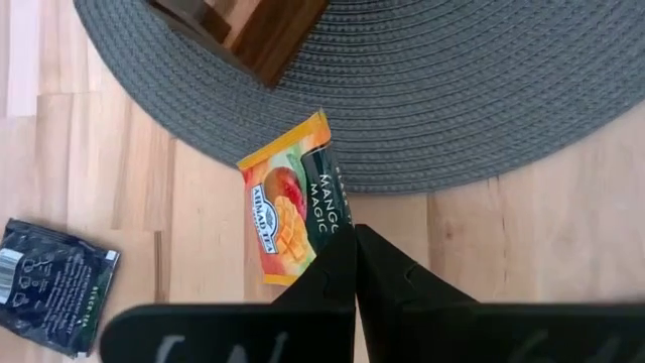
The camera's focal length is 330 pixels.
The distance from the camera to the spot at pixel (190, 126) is 17.7cm.
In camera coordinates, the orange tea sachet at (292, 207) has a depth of 12.5cm.
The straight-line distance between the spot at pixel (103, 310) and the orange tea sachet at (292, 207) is 14.2cm.
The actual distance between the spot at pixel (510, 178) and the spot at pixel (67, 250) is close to 23.5cm.
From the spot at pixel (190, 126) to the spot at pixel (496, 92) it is 15.5cm.
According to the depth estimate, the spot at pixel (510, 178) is 14.9cm from the camera.
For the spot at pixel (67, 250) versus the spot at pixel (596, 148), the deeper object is the spot at pixel (67, 250).
